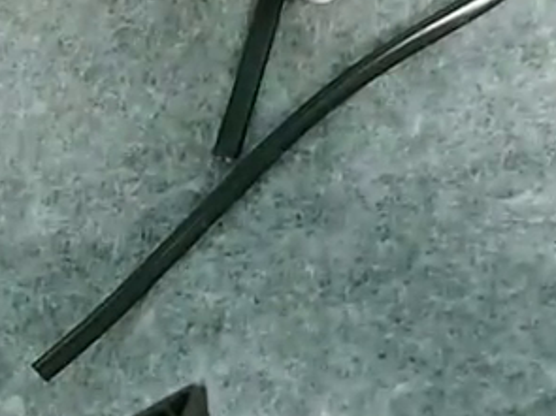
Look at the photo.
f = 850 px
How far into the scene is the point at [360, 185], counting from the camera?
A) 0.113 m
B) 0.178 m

B

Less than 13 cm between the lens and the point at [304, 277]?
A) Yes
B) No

B

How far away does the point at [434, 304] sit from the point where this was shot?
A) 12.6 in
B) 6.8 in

B

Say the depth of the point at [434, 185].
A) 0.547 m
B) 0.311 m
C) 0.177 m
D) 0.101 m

C

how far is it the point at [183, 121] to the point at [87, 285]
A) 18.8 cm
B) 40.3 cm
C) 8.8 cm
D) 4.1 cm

D

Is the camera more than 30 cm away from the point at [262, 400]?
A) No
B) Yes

A

